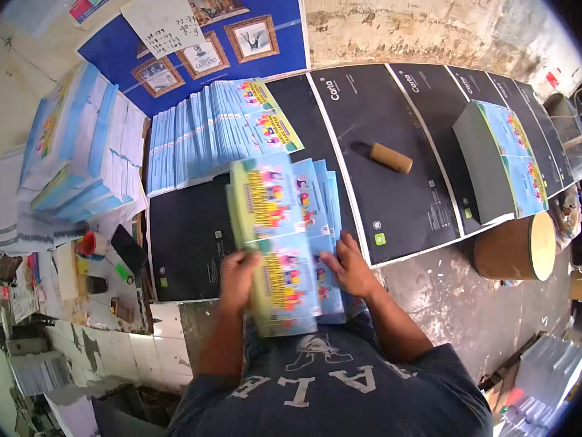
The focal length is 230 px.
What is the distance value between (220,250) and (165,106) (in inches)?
20.89

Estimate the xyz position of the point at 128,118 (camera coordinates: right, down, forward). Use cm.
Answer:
(-49.7, -31.4, 50.9)

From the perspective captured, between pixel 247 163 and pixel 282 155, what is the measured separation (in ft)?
0.223

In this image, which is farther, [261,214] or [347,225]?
[347,225]

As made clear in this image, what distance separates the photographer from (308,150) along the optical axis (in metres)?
0.549

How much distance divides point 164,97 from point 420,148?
796 millimetres

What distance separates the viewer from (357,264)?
15.33 inches

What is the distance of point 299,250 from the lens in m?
0.389

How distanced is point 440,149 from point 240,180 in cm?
54.3

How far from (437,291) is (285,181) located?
1287 mm

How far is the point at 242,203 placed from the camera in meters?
0.396

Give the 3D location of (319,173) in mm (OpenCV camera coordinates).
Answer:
(58, -90, 439)

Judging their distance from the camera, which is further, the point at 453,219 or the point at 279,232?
the point at 453,219

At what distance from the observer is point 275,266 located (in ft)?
1.284

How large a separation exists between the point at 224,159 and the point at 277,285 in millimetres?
326

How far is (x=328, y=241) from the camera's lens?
43.4cm

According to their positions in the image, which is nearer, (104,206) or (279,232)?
(279,232)

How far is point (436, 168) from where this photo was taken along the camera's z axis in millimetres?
505

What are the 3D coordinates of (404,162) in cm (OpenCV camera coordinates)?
(27.3, -13.4, 47.9)

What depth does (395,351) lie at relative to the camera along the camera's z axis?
342 mm

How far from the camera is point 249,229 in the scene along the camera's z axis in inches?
15.44
